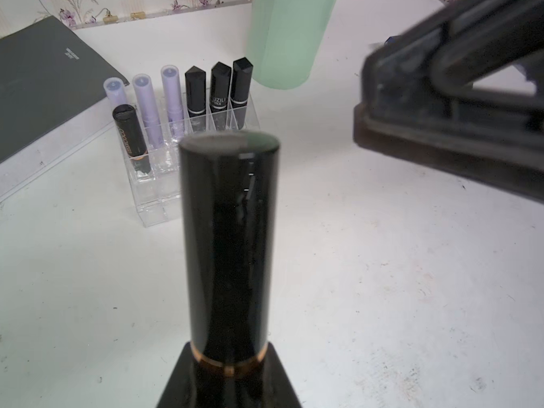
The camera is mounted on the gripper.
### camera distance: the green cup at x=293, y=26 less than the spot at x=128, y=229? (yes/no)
no

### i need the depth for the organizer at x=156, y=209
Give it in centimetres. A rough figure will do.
roughly 29 centimetres

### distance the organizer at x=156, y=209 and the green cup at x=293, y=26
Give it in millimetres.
roughly 261 millimetres

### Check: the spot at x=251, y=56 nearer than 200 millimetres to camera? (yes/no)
no

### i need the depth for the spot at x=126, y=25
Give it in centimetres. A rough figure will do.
roughly 41 centimetres

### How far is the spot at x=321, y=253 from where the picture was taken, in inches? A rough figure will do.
roughly 12 inches

